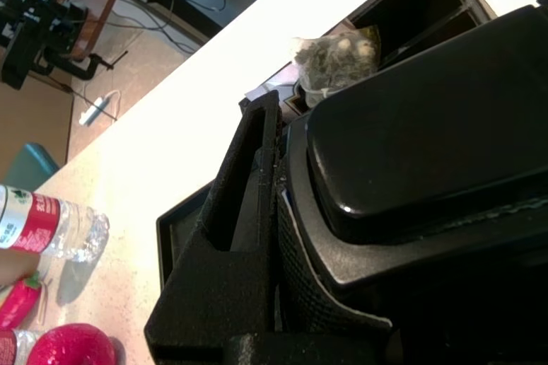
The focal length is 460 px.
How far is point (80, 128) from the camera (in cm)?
281.2
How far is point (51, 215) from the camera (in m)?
0.499
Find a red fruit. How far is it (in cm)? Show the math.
Location: (75, 348)
Edges: (33, 347), (113, 347)
Size in pixels = 113 - 33 = 80 px
Real size: about 6.9 cm
Distance from the camera = focal length * real size / size in pixels = 460 * 6.9 / 80 = 39.7 cm
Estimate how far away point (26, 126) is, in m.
2.710
